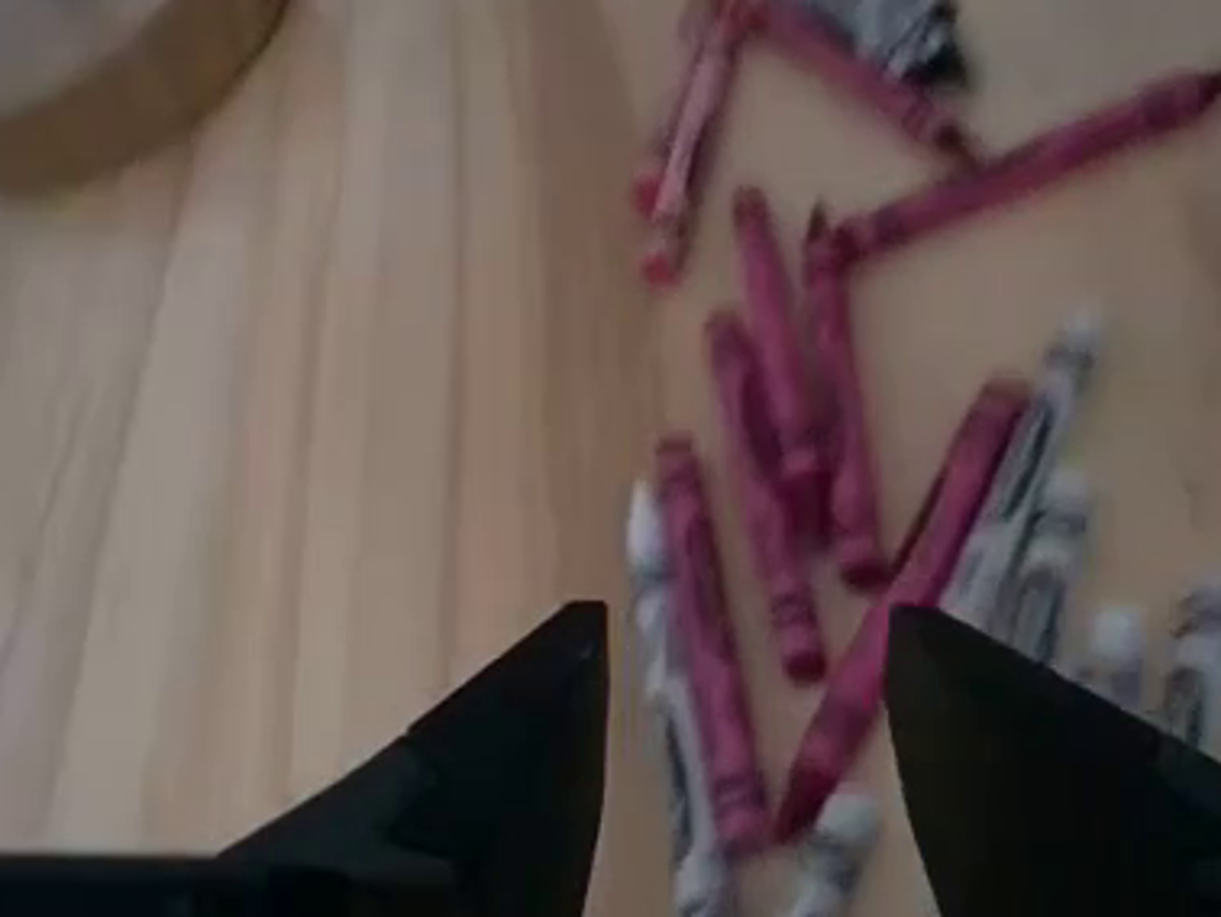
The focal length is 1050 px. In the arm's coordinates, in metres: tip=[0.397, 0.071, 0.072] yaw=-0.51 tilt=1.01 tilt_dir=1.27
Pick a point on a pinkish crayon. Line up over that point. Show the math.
Pinkish crayon: at (731, 350)
Going straight down, the gripper lands at: (871, 841)
Offset right in the image ≈ -0.016 m
Offset up in the image ≈ 0.100 m
Image right, in the arm's axes = (cos(yaw), sin(yaw)) = (cos(-0.51), sin(-0.51)) = (0.873, -0.488)
Image up, in the arm's axes = (-sin(yaw), cos(yaw)) = (0.488, 0.873)
Move = offset right * image right + offset up * image up = -0.016 * (0.873, -0.488) + 0.100 * (0.488, 0.873) = (0.035, 0.095) m
Goal = tip + move = (0.397, 0.071) + (0.035, 0.095) = (0.432, 0.166) m
Length of the move = sqrt(0.035^2 + 0.095^2) = 0.101 m
Lined up before the move (within 0.02 m)? 0.101 >= 0.02, so no
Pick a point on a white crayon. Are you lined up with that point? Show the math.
White crayon: at (702, 883)
Going straight down, the gripper lands at: (871, 841)
Offset right in the image ≈ -0.026 m
Offset up in the image ≈ -0.004 m
Image right, in the arm's axes = (cos(yaw), sin(yaw)) = (cos(-0.51), sin(-0.51)) = (0.873, -0.488)
Image up, in the arm's axes = (-sin(yaw), cos(yaw)) = (0.488, 0.873)
Move = offset right * image right + offset up * image up = -0.026 * (0.873, -0.488) + (-0.004) * (0.488, 0.873) = (-0.025, 0.009) m
Goal = tip + move = (0.397, 0.071) + (-0.025, 0.009) = (0.372, 0.080) m
Length of the move = sqrt((-0.025)^2 + 0.009^2) = 0.027 m
Lined up (within 0.02 m)? 0.027 >= 0.02, so no
